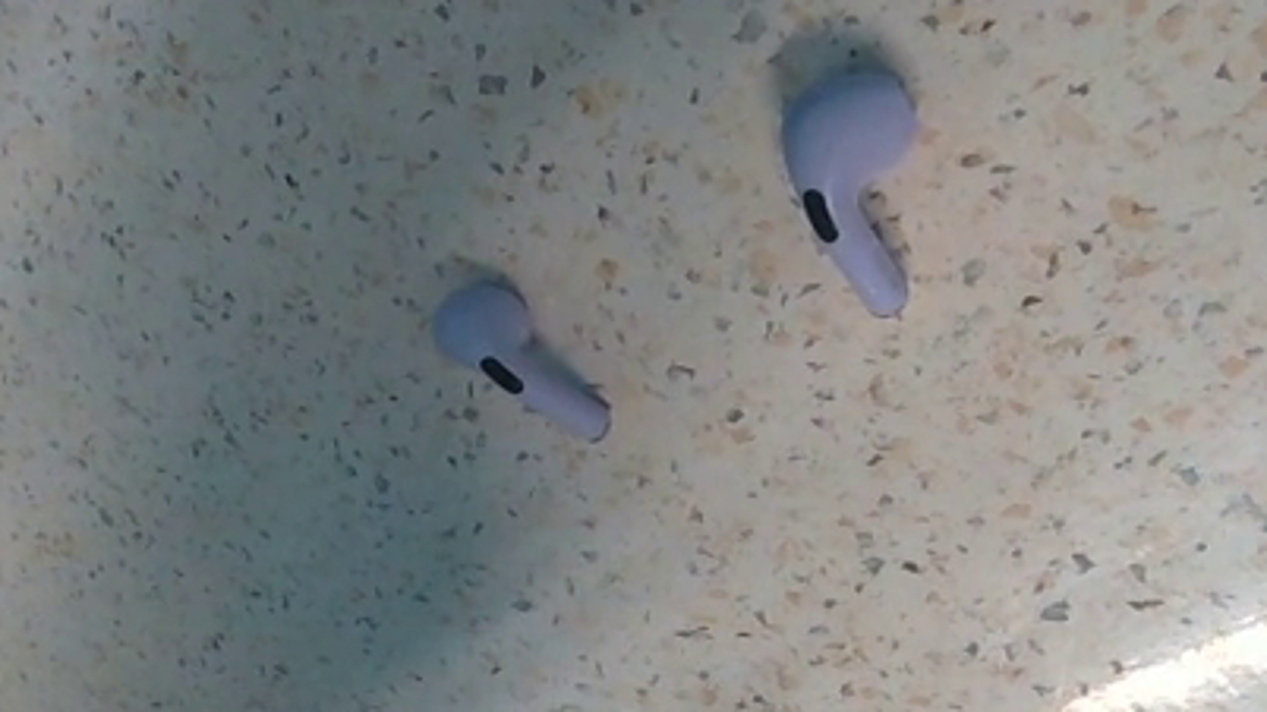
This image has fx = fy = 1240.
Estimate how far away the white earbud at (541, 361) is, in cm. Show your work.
Actual span ≈ 3.1 cm
Edge pixels: (444, 300), (607, 403)
Span in the image = √((607 − 444)² + (403 − 300)²) = 193 px
Distance from the camera = focal length × actual span / span in the image = 1240 × 3.1 / 193 = 19.9 cm
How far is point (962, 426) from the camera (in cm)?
17.3
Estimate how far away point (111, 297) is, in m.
0.25
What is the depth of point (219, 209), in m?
0.22
